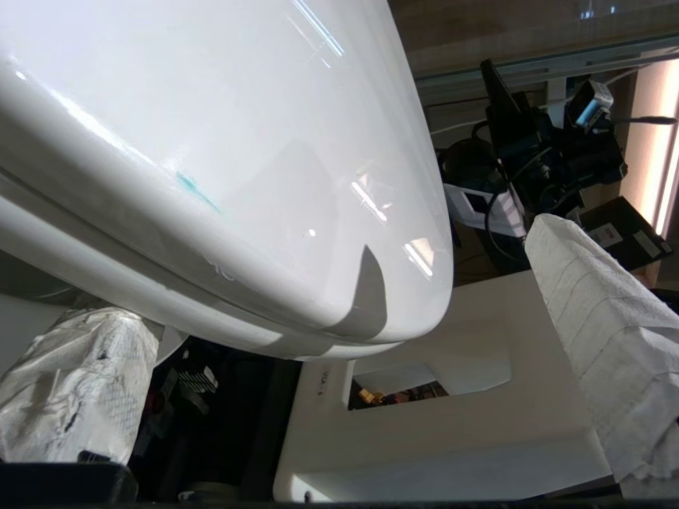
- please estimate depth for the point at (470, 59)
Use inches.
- approx. 40.8 in
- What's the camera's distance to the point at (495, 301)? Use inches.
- approx. 14.9 in
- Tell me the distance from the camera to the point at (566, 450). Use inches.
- approx. 11.0 in
